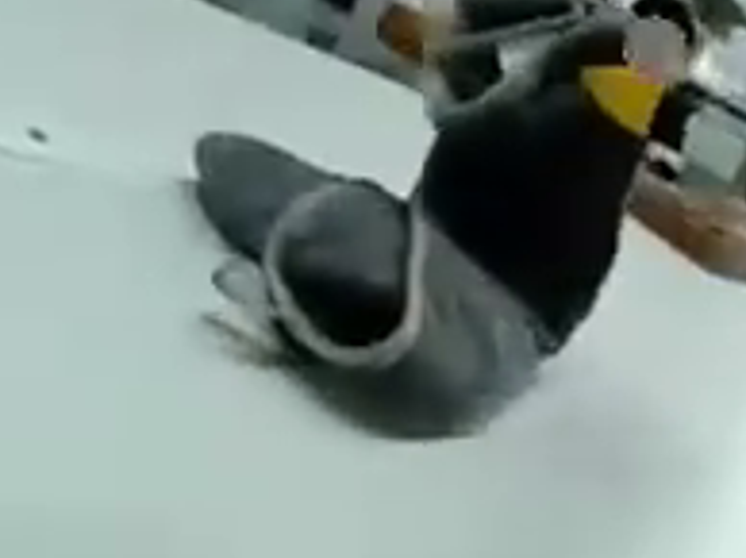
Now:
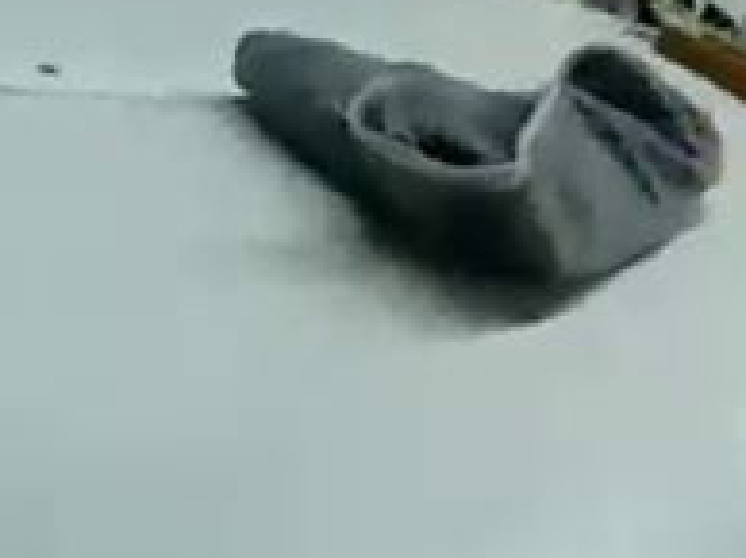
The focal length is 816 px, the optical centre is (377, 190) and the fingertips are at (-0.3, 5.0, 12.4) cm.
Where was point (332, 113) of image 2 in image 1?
[276, 214]
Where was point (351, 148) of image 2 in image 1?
[288, 249]
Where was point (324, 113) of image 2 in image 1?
[269, 214]
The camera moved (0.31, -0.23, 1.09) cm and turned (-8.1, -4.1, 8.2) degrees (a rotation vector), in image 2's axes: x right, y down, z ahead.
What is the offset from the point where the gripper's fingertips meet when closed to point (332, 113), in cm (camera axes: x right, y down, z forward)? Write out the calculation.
Match in image 1: (276, 214)
Lens distortion: too large to triangulate
Depth ≈ 33.8 cm
Right of the camera = (x − centre x) × depth ÷ focal length = (332 − 377) × 33.8 ÷ 816 = -1.9 cm
Down from the camera = (y − centre y) × depth ÷ focal length = (113 − 190) × 33.8 ÷ 816 = -3.2 cm
From the fingertips = (right, down, depth) − fingertips = (-1.9, -3.2, 33.8) − (-0.3, 5.0, 12.4) = (-1.6, -8.2, 21.4) cm
Between the fingers? no
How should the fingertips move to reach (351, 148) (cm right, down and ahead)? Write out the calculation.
Match in image 1: (288, 249)
Lens distortion: too large to triangulate
Depth ≈ 31.5 cm
Right of the camera = (x − centre x) × depth ÷ focal length = (351 − 377) × 31.5 ÷ 816 = -1.0 cm
Down from the camera = (y − centre y) × depth ÷ focal length = (148 − 190) × 31.5 ÷ 816 = -1.6 cm
From the fingertips = (right, down, depth) − fingertips = (-1.0, -1.6, 31.5) − (-0.3, 5.0, 12.4) = (-0.7, -6.6, 19.1) cm
Between the fingers? no
